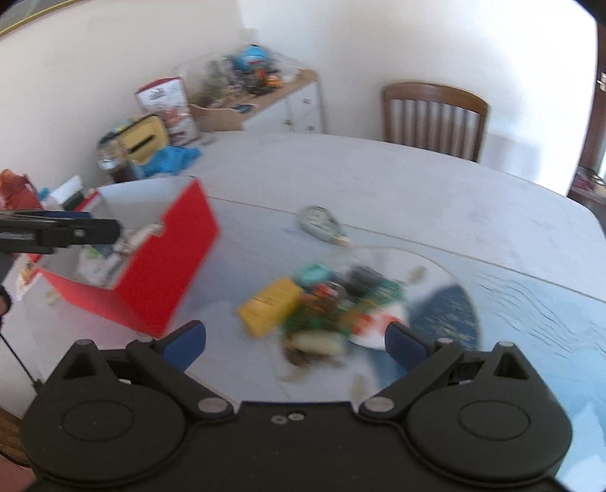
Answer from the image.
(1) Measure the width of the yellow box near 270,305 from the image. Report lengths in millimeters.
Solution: Approximately 42 millimeters.
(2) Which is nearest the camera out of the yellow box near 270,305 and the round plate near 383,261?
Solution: The yellow box.
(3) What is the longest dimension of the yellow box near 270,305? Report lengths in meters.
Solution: Approximately 0.07 meters.
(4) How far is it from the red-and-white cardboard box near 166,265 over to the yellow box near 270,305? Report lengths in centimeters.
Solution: Approximately 14 centimeters.
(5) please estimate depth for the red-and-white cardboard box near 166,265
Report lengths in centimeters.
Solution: Approximately 33 centimeters.
